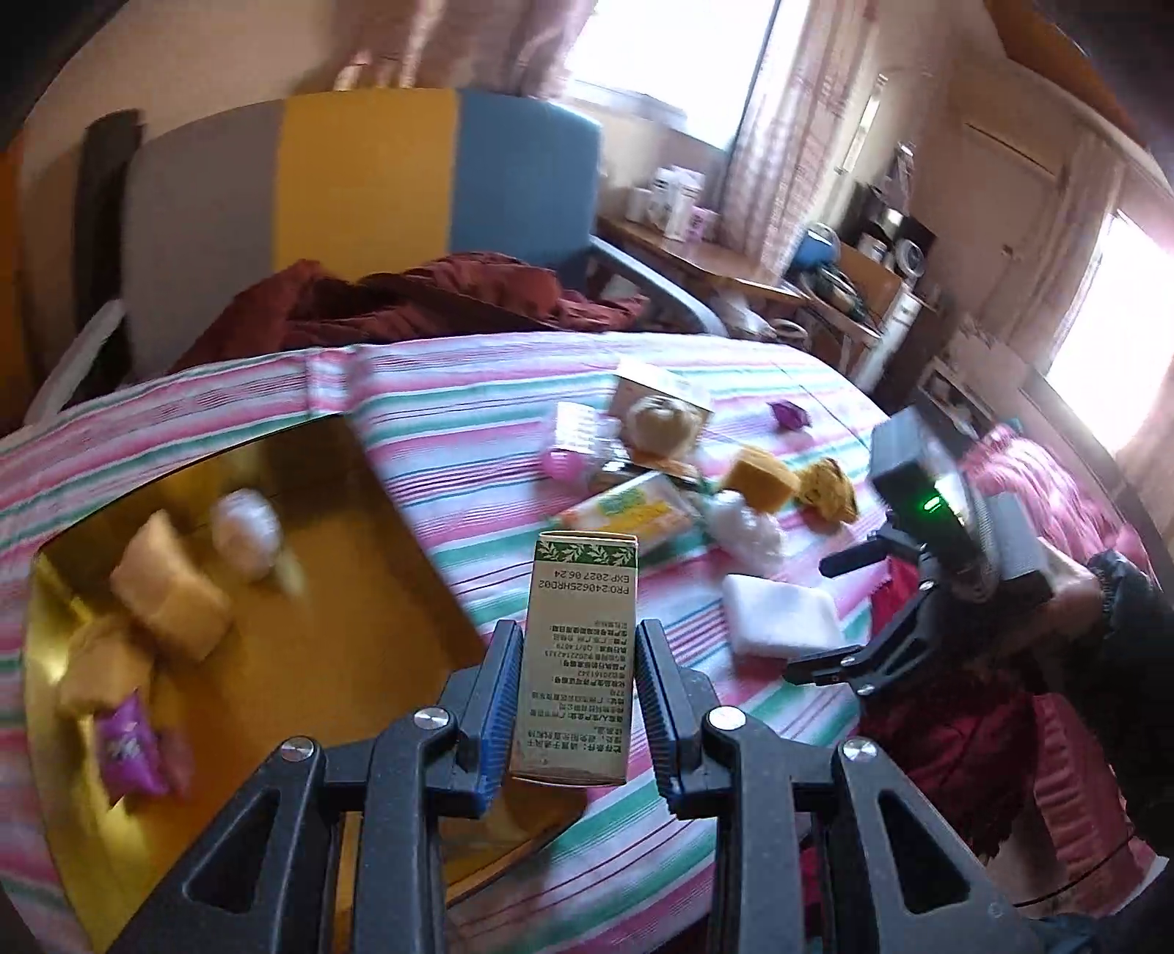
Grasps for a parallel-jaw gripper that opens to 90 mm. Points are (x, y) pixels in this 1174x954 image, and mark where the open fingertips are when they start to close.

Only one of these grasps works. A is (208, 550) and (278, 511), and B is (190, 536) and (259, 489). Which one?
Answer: A

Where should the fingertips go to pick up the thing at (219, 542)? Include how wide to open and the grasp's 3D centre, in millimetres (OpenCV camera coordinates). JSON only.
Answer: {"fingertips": [[214, 574], [285, 517]], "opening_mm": 64, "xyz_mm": [-210, 20, 234]}

